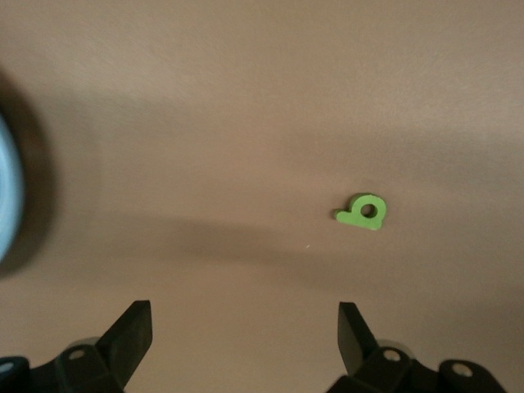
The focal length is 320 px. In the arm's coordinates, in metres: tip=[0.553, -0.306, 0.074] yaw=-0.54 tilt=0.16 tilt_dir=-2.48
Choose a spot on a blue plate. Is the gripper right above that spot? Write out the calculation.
Blue plate: at (11, 175)
Spot straight below the gripper: (256, 257)
Error right in the image ≈ -0.158 m
Error up in the image ≈ 0.069 m
Image right, in the arm's axes = (cos(yaw), sin(yaw)) = (cos(-0.54), sin(-0.54)) = (0.858, -0.514)
Image up, in the arm's axes = (-sin(yaw), cos(yaw)) = (0.514, 0.858)
Move = error right × image right + error up × image up = -0.158 × (0.858, -0.514) + 0.069 × (0.514, 0.858) = (-0.100, 0.140) m
Goal = tip + move = (0.553, -0.306) + (-0.100, 0.140) = (0.453, -0.166) m
Length of the move = √((-0.100)² + 0.140²) = 0.172 m
Lined up (within 0.02 m)? 0.172 ≥ 0.02, so no
